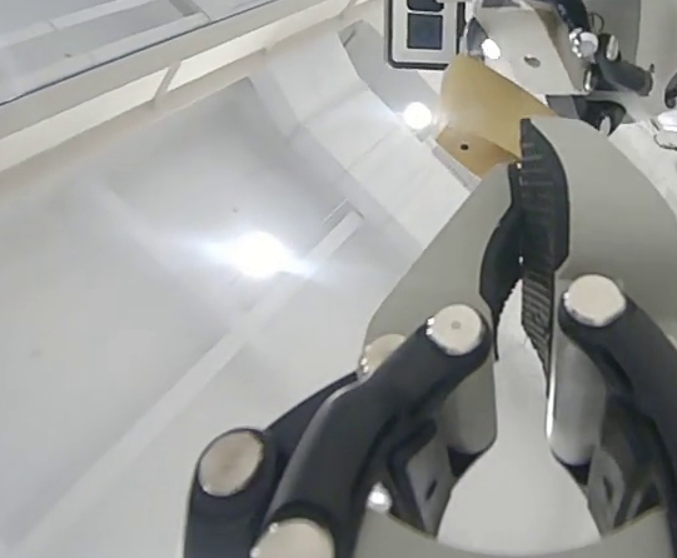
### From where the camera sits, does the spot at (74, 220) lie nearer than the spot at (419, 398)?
No

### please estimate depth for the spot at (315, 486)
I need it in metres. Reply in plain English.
Its depth is about 0.08 metres.

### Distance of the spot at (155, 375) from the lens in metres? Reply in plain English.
I'd estimate 3.29 metres.

